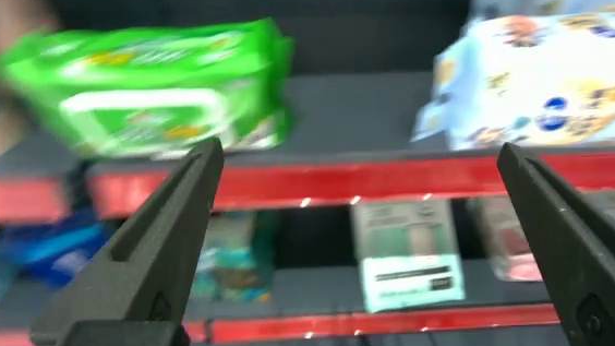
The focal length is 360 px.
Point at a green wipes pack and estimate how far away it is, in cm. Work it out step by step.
Position in the image: (139, 92)
Opposite edges: (27, 99), (282, 84)
Size in pixels = sqrt((282 - 27)^2 + (99 - 84)^2) = 255 px
True size ≈ 19.5 cm
Depth = focal length * true size / size in pixels = 360 * 19.5 / 255 = 27.5 cm
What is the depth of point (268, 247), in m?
0.629
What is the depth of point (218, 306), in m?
0.618
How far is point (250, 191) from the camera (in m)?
0.341
